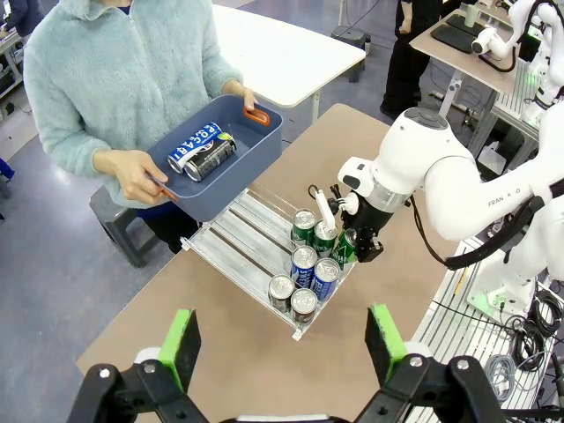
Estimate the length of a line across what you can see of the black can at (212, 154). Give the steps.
True size: about 12.1 cm
Opposite edges: (189, 175), (232, 138)
Size in the image = sqrt((232 - 189)^2 + (175 - 138)^2) = 57 px
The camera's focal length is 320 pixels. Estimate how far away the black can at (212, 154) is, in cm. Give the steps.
Distance from the camera = focal length * true size / size in the image = 320 * 12.1 / 57 = 67.9 cm
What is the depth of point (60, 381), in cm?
130.0
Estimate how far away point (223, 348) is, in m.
0.667
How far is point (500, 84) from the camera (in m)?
1.284
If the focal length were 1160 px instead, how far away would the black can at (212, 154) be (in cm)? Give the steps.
Distance from the camera = focal length * true size / size in the image = 1160 * 12.1 / 57 = 246.2 cm
